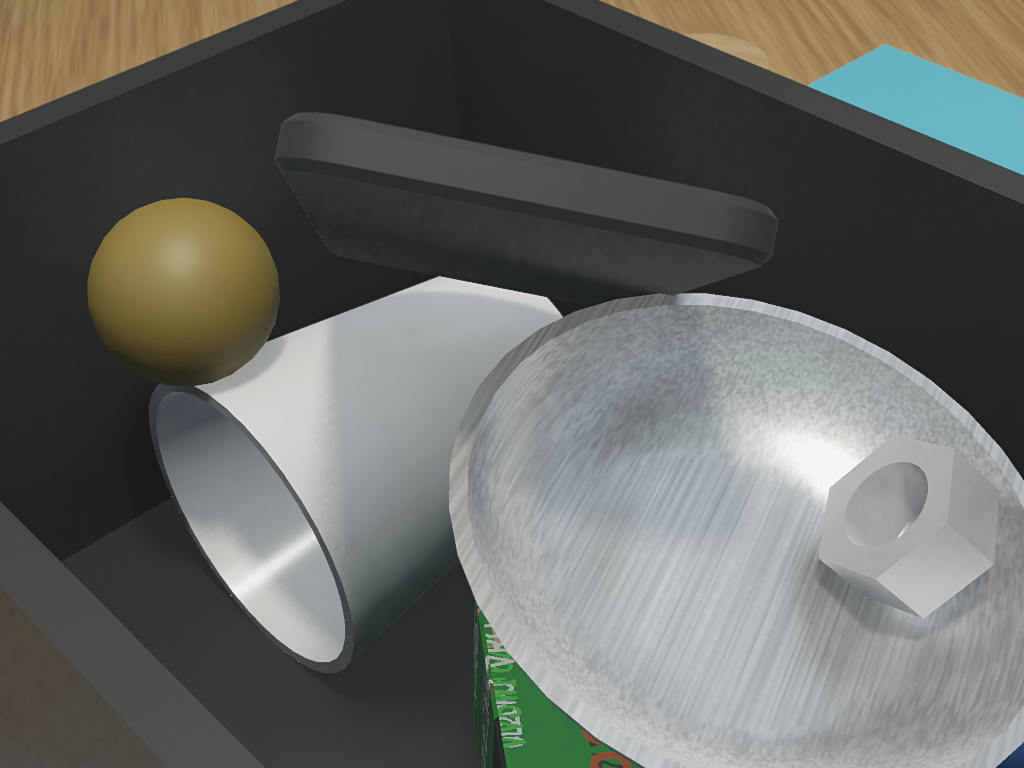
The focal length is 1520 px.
the bowl at (x=707, y=542) distance to camera	27 cm.
the ball at (x=183, y=292) distance to camera	30 cm.
the cup at (x=341, y=459) distance to camera	32 cm.
the phone at (x=513, y=214) distance to camera	20 cm.
